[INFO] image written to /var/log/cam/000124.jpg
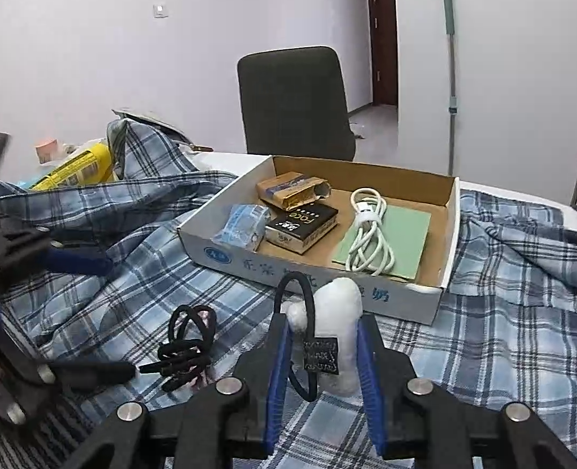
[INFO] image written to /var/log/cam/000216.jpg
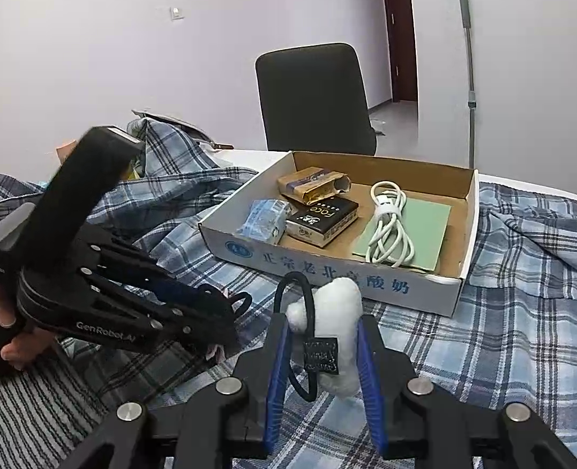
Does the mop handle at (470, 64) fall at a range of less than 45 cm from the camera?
no
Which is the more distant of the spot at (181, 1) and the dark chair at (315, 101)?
the spot at (181, 1)
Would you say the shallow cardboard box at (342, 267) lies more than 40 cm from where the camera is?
no
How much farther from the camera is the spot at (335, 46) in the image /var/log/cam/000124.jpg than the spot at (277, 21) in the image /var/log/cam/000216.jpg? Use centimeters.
88.6 cm
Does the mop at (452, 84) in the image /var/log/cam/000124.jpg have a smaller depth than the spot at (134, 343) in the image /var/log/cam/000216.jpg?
no
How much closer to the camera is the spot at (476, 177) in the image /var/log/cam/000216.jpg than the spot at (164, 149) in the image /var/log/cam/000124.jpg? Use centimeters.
10.8 cm
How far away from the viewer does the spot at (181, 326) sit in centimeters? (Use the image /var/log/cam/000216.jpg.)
roughly 18.9 cm
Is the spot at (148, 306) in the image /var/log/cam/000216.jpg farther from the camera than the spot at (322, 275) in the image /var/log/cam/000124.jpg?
no
